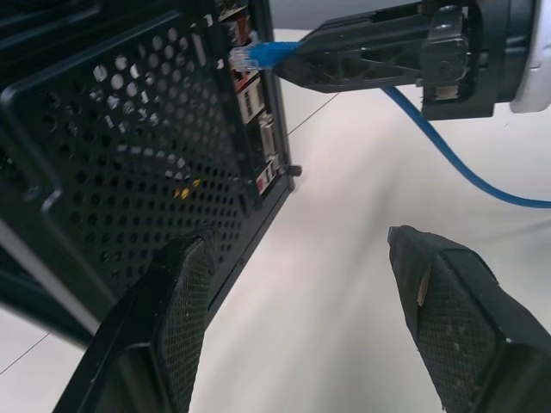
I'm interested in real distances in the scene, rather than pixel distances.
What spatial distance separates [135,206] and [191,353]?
0.085 meters

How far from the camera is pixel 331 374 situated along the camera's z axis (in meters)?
0.180

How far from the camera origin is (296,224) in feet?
0.883

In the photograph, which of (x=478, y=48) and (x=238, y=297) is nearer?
(x=478, y=48)

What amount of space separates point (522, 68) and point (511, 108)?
0.019 meters

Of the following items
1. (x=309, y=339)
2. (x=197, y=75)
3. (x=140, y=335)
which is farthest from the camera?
(x=309, y=339)

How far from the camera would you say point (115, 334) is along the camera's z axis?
61 mm

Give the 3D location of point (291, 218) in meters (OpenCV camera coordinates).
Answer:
(0.012, 0.007, 0.276)

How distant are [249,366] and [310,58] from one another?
0.539 feet

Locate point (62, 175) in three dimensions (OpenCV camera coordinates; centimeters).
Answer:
(-7.2, -1.1, 11.2)

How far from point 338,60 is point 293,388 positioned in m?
0.162

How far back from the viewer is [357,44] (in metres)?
0.133

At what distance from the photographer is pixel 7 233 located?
0.336ft

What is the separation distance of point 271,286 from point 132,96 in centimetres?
14.8

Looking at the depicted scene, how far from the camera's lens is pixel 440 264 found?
71mm

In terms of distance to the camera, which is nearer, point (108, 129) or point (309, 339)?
point (108, 129)

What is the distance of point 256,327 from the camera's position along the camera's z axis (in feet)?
0.685

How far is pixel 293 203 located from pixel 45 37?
21.1cm

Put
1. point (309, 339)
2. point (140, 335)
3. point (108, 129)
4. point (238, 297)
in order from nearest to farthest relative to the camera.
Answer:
point (140, 335) → point (108, 129) → point (309, 339) → point (238, 297)

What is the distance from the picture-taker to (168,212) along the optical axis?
6.44 inches

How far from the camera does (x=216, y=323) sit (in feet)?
0.707

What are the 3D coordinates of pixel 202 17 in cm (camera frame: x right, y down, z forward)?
(-3.5, -9.1, 15.9)

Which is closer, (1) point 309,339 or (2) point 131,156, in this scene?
(2) point 131,156
